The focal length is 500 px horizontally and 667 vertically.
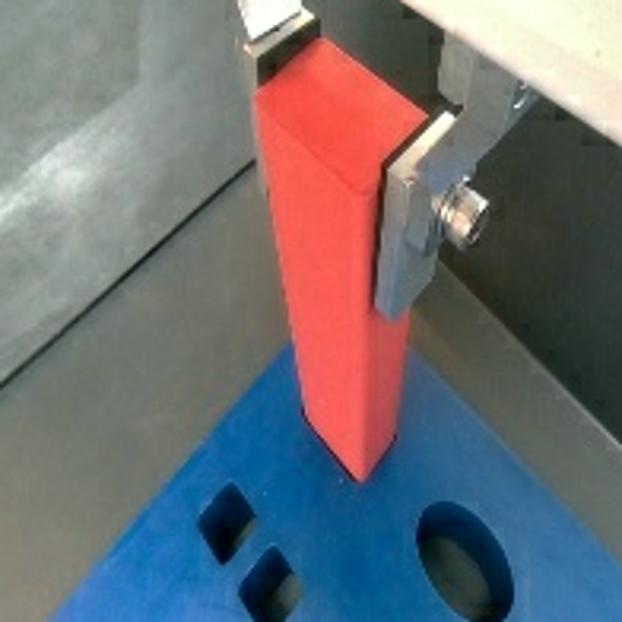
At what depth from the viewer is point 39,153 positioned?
1.131 ft

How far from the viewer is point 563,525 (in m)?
0.213

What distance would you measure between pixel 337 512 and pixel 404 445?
0.131 ft

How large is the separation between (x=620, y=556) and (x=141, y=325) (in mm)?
310

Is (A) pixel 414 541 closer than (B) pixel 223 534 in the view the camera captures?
Yes

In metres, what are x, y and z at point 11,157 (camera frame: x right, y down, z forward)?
(-0.204, -0.079, 0.339)

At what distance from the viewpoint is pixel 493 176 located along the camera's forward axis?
0.283 metres

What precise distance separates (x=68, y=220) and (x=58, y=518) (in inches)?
6.05

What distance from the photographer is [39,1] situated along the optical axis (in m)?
0.342

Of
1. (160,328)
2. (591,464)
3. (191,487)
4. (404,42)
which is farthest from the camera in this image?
(160,328)

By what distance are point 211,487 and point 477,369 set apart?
16.6 centimetres

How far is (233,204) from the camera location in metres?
0.384

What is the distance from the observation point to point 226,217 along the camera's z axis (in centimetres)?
38.0

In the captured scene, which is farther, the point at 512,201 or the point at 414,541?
the point at 512,201

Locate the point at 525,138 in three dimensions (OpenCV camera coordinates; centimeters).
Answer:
(11.4, -6.9, 26.1)

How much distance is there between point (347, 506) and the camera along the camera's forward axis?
0.755ft

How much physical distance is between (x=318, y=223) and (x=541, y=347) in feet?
0.705

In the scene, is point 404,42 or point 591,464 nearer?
point 591,464

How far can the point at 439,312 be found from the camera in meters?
0.321

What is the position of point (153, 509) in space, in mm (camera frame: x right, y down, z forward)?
(-78, 74, 243)

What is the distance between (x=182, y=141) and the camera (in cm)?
37.8

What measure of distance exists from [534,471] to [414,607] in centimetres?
10.6

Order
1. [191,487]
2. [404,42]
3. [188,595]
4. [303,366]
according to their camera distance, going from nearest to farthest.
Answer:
[303,366] → [188,595] → [191,487] → [404,42]
